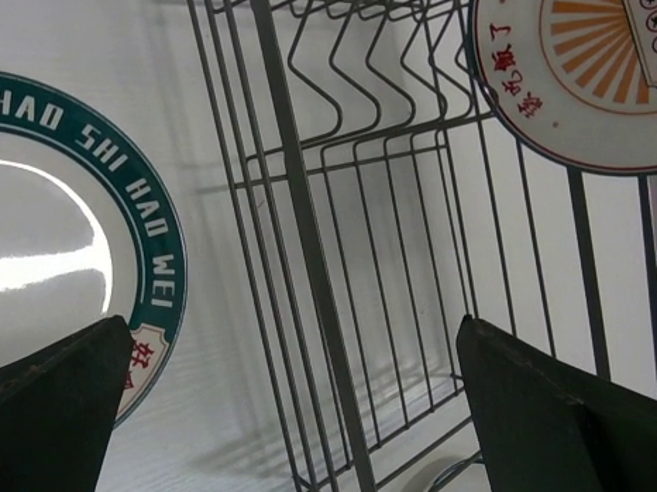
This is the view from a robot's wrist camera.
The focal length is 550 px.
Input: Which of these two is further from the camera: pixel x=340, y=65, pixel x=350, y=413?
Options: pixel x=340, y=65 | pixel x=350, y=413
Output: pixel x=340, y=65
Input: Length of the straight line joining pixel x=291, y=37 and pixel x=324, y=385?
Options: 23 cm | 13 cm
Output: 23 cm
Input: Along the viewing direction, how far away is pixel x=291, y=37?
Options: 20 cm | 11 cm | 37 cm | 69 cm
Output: 37 cm
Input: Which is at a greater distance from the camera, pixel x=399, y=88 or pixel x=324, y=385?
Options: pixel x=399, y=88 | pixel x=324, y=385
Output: pixel x=399, y=88
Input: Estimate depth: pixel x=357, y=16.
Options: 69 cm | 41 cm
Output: 41 cm
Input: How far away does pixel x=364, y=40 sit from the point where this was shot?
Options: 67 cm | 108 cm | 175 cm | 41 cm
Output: 41 cm
